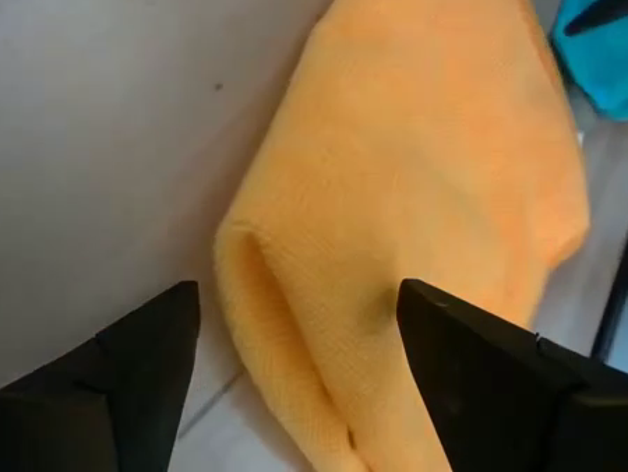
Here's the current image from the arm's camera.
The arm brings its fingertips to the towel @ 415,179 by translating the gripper 41 mm to the right, 21 mm up and 39 mm forward.
